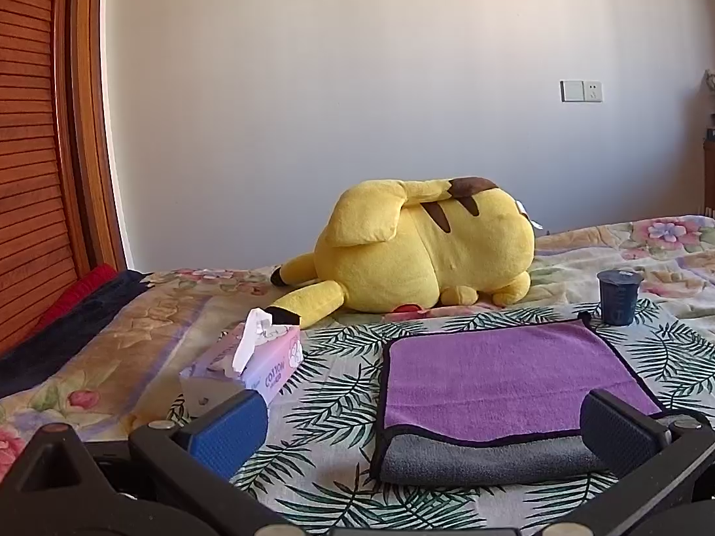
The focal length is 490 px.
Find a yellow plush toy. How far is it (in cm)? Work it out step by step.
Pixel: (395, 243)
Endpoints: (390, 180), (404, 305)
Span in pixels = √((404 − 390)² + (305 − 180)²) = 126 px
Real span ≈ 20.6 cm
Depth = focal length × real span / span in pixels = 490 × 20.6 / 126 = 80.1 cm
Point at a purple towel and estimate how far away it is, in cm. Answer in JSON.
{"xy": [475, 387], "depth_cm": 49.9}
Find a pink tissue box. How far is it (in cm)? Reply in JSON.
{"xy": [275, 358], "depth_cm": 50.9}
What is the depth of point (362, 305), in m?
0.762
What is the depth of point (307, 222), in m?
1.749
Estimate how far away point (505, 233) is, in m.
0.785
